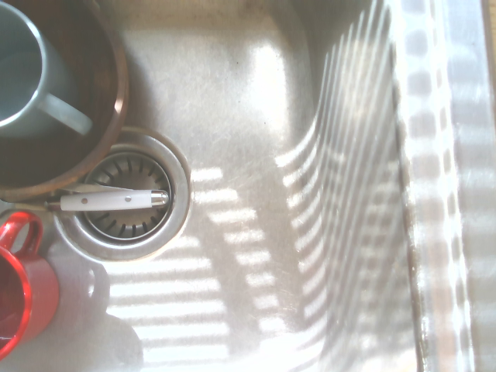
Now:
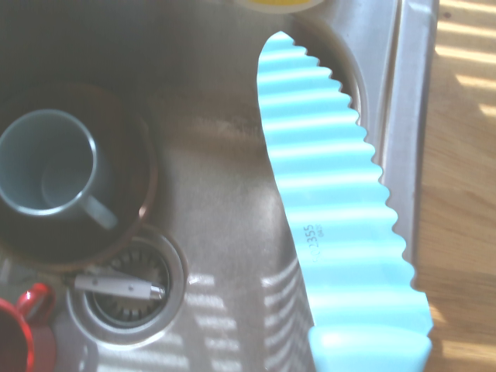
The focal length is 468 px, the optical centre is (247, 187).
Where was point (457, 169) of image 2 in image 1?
out of view
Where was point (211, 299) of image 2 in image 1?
[223, 192]
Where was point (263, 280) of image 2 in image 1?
[278, 160]
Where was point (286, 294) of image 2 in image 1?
[308, 168]
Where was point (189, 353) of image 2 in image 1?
[209, 252]
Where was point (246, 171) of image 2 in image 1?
[231, 39]
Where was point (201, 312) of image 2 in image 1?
[213, 209]
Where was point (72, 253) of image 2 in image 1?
[48, 170]
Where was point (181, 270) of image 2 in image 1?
[181, 169]
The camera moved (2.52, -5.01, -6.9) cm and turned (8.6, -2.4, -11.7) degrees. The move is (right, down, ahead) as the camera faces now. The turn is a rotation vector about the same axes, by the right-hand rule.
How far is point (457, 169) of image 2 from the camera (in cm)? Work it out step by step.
In image 1: out of view, so can't triangulate
Depth by eye ≈ 30.5 cm
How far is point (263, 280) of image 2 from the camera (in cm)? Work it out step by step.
In image 1: (278, 160)
Lens distortion: small
Without the rotation = (278, 160) rotated by (-8.6, 2.4, 11.7) degrees = (295, 239)
Parallax in y = 239 - 280 = -41 px
Pixels from centre = 239 - 187 = 52 px
Depth = (focal length · move down - pixels from centre · move ahead) / parallax = (468 · (-5.01) - 52 · (-6.9)) / (-41) = (-2344.68 - (-358.8)) / (-41) = -1985.88 / (-41) = 48.4 cm
